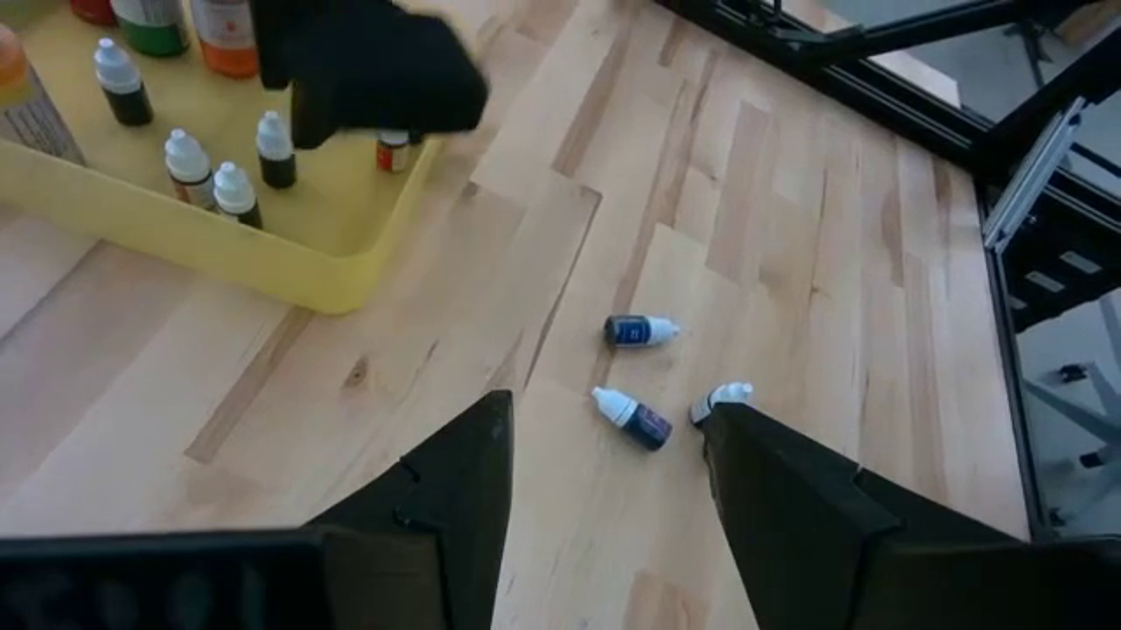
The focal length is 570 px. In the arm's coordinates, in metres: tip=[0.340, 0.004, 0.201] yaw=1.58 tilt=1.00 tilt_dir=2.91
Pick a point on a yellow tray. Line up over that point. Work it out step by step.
Yellow tray: pixel (309, 261)
Where the gripper would land: (446, 588)
Error right in the image: about -0.088 m
Error up in the image: about 0.121 m
Image right, in the arm's axes = (cos(yaw), sin(yaw)) = (cos(1.58), sin(1.58)) = (-0.009, 1.000)
Image up, in the arm's axes = (-sin(yaw), cos(yaw)) = (-1.000, -0.009)
Move = error right * image right + error up * image up = -0.088 * (-0.009, 1.000) + 0.121 * (-1.000, -0.009) = (-0.120, -0.089) m
Goal = tip + move = (0.340, 0.004) + (-0.120, -0.089) = (0.220, -0.085) m
Length of the move = sqrt((-0.120)^2 + (-0.089)^2) = 0.149 m
Lined up before moving (within 0.02 m)? 0.149 >= 0.02, so no
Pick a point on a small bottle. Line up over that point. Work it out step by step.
Small bottle: pixel (633, 417)
Where the gripper would land: (446, 588)
Error right in the image: about 0.089 m
Error up in the image: about 0.089 m
Image right, in the arm's axes = (cos(yaw), sin(yaw)) = (cos(1.58), sin(1.58)) = (-0.009, 1.000)
Image up, in the arm's axes = (-sin(yaw), cos(yaw)) = (-1.000, -0.009)
Move = error right * image right + error up * image up = 0.089 * (-0.009, 1.000) + 0.089 * (-1.000, -0.009) = (-0.090, 0.088) m
Goal = tip + move = (0.340, 0.004) + (-0.090, 0.088) = (0.250, 0.092) m
Length of the move = sqrt((-0.090)^2 + 0.088^2) = 0.126 m
Lined up before moving (within 0.02 m)? 0.126 >= 0.02, so no
